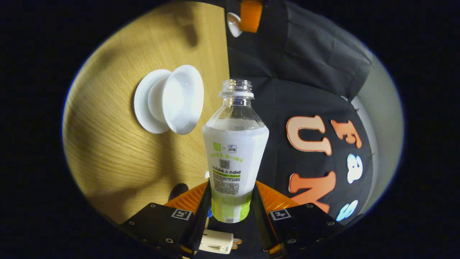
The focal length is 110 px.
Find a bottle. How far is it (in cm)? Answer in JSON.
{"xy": [235, 130], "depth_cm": 7.6}
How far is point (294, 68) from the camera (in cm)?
62.8
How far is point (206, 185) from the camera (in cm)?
12.1
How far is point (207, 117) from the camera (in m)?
0.337
